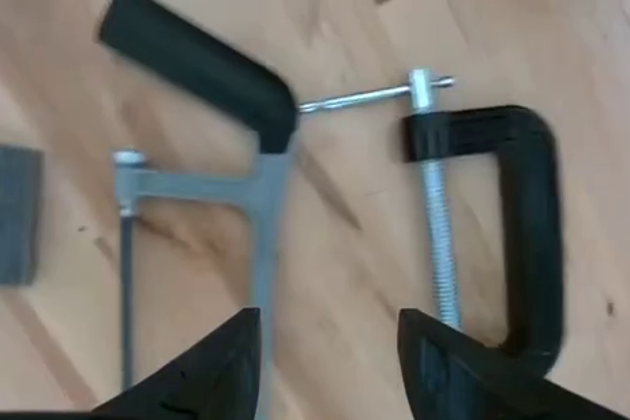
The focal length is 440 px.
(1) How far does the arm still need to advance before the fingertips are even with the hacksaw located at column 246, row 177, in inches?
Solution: Something like 4.6 in.
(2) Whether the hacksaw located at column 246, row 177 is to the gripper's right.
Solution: Nope.
